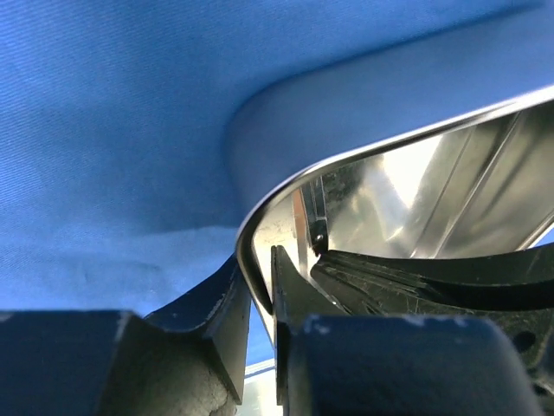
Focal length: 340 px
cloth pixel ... 130,130
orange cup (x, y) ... not in frame
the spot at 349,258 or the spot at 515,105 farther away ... the spot at 349,258
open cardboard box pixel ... no open cardboard box visible
